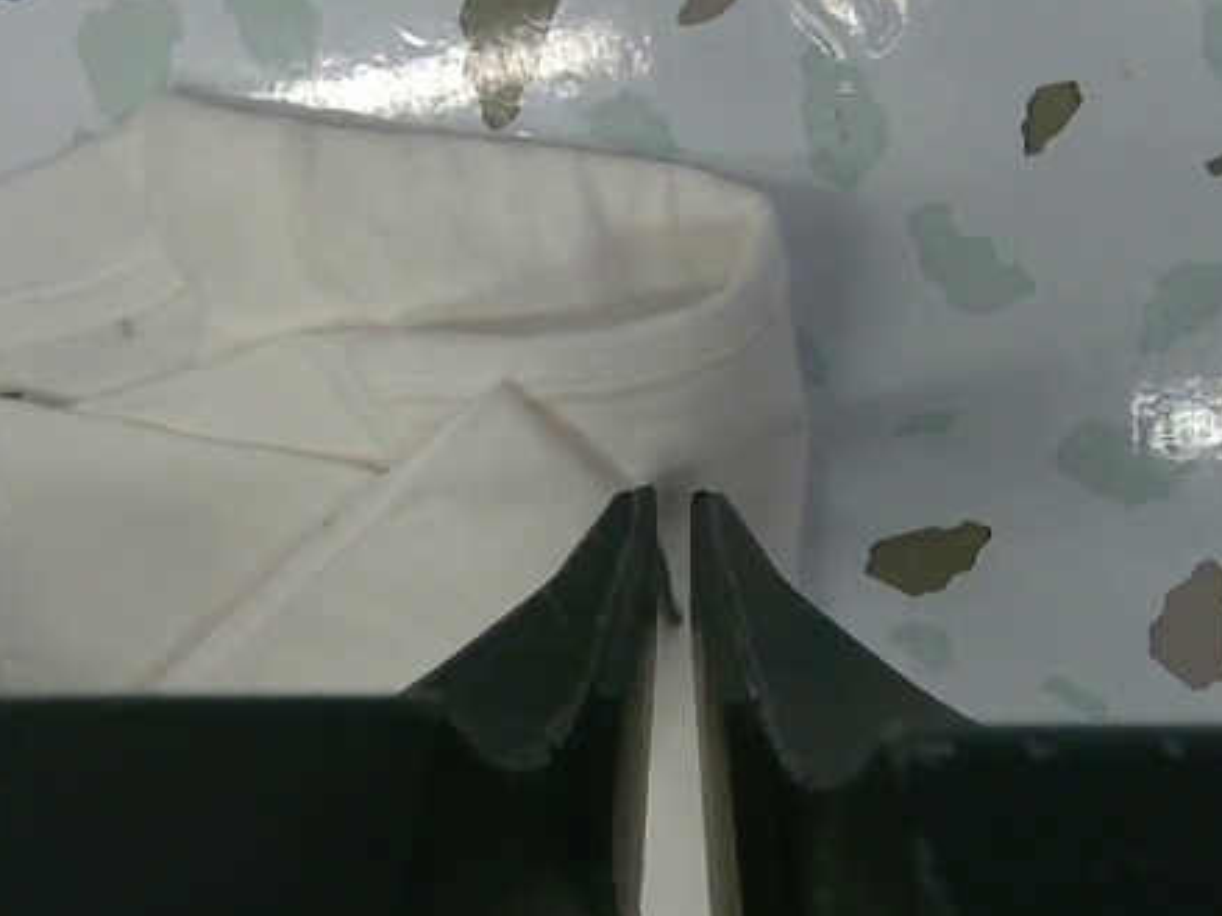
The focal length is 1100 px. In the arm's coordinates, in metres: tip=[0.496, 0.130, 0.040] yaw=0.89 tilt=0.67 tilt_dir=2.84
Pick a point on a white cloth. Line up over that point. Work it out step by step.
White cloth: pixel (226, 399)
Where the gripper would land: (668, 519)
Error right in the image ≈ -0.083 m
Error up in the image ≈ 0.007 m
Image right, in the arm's axes = (cos(yaw), sin(yaw)) = (cos(0.89), sin(0.89)) = (0.629, 0.777)
Image up, in the arm's axes = (-sin(yaw), cos(yaw)) = (-0.777, 0.629)
Move = error right · image right + error up · image up = -0.083 · (0.629, 0.777) + 0.007 · (-0.777, 0.629) = (-0.058, -0.060) m
Goal = tip + move = (0.496, 0.130) + (-0.058, -0.060) = (0.438, 0.070) m
Distance to move = √((-0.058)² + (-0.060)²) = 0.083 m
Already lined up (within 0.02 m)? 0.083 ≥ 0.02, so no
